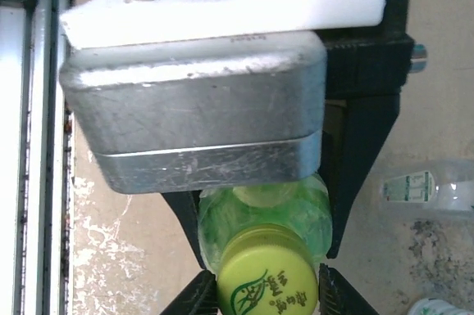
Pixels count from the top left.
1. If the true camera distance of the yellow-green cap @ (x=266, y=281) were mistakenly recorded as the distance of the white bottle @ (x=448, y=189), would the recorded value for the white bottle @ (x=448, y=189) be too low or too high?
too low
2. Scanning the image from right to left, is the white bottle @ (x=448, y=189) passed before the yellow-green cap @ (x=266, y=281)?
yes
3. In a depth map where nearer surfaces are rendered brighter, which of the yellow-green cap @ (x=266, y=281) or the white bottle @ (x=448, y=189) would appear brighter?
the yellow-green cap
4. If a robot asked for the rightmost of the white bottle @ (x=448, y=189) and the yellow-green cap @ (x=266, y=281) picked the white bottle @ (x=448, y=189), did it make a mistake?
no
